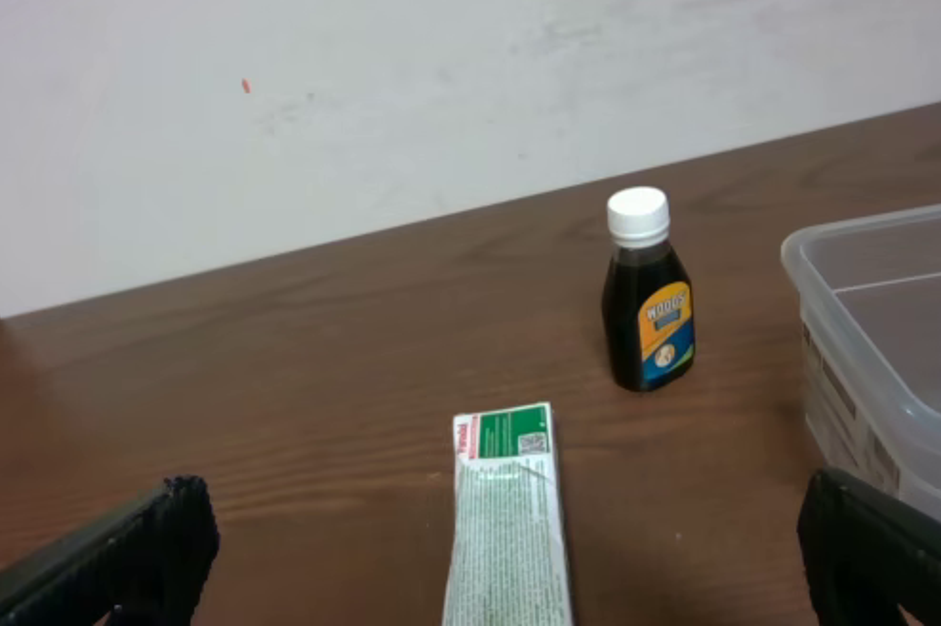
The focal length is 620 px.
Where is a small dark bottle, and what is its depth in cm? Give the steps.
Location: (646, 295)
Endpoints: (604, 291), (690, 285)
Size in the image = sqrt((690 - 604)^2 + (291 - 285)^2) = 86 px
Physical size: about 4.5 cm
Distance from the camera = focal length * physical size / size in the image = 620 * 4.5 / 86 = 32.4 cm
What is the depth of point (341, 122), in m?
0.575
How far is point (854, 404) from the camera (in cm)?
22.0
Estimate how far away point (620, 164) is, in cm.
60.8
